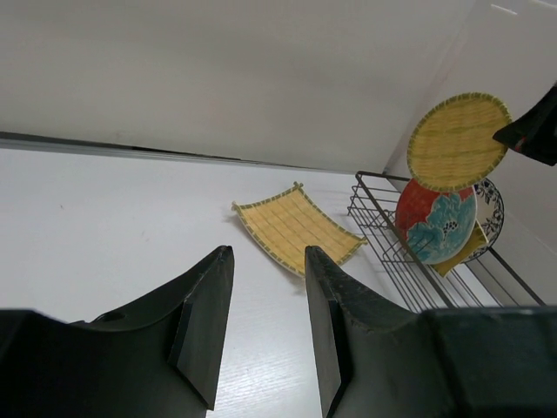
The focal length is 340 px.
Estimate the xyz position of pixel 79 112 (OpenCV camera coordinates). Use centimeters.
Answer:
(-38.6, -19.4, 64.6)

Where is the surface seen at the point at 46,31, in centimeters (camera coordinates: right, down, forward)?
(-37.8, -29.4, 54.4)

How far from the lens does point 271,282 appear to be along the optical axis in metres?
0.58

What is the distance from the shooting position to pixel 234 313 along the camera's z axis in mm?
511

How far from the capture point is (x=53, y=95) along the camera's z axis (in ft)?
2.00

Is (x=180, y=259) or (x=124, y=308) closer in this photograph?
(x=124, y=308)

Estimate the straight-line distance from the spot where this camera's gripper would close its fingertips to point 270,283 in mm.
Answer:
441

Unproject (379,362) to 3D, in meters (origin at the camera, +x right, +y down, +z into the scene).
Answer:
(0.015, 0.022, 0.051)

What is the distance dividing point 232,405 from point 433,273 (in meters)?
0.55

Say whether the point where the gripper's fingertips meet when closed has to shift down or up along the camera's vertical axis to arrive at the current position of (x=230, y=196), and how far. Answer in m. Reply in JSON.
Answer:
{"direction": "up", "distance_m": 0.053}

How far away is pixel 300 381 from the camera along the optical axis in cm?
46.5

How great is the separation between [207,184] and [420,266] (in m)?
0.45

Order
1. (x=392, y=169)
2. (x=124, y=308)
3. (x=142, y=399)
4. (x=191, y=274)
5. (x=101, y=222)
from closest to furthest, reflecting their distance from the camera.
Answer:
(x=142, y=399), (x=124, y=308), (x=191, y=274), (x=101, y=222), (x=392, y=169)

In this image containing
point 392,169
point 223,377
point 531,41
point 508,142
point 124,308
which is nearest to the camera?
point 124,308

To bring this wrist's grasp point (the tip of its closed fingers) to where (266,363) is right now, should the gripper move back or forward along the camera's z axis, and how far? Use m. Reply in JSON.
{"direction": "forward", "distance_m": 0.318}

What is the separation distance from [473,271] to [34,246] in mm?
950

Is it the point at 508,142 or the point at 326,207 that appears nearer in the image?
the point at 508,142

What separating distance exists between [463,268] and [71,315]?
2.723 ft

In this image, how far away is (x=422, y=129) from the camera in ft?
2.02

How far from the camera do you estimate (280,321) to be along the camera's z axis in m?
0.53

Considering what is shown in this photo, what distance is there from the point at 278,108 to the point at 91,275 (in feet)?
1.79

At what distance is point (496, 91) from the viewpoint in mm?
824

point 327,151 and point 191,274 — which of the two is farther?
point 327,151

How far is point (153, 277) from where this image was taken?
0.51m

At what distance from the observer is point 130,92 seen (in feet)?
2.16

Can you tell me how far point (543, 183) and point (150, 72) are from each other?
0.87 metres

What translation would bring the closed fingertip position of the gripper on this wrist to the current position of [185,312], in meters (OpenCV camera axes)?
(-0.016, 0.007, -0.071)
